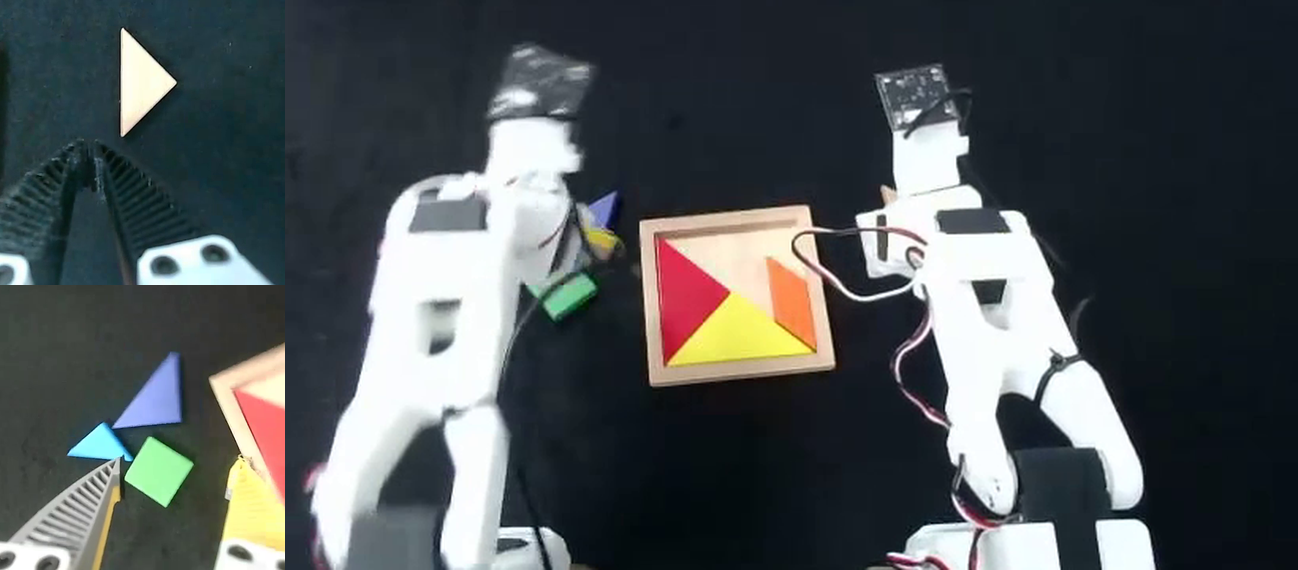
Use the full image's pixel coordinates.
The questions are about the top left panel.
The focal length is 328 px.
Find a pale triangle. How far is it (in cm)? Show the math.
Pixel: (141, 83)
Opposite edges: (120, 82), (176, 82)
Size in pixels = 176 - 120 = 56 px
Actual size ≈ 2.6 cm
Distance = focal length · actual size / size in pixels = 328 · 2.6 / 56 = 15.2 cm
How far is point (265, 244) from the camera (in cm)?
16.1
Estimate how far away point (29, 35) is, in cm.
15.6
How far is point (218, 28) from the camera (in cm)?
15.9
